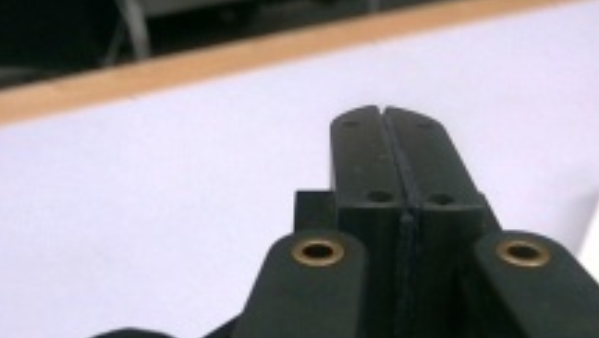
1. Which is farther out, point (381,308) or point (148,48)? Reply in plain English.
Of the pair point (381,308) and point (148,48), the one farther out is point (148,48).
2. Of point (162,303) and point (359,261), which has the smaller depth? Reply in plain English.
Looking at point (162,303) and point (359,261), what sits nearer the lens is point (359,261).
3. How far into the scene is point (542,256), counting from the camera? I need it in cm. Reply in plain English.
From where the picture was taken, point (542,256) is about 7.5 cm away.
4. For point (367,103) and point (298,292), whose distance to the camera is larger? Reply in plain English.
Between point (367,103) and point (298,292), the more distant from the lens is point (367,103).
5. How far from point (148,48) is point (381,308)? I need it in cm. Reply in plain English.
As the crow flies, point (381,308) to point (148,48) is 189.0 cm.
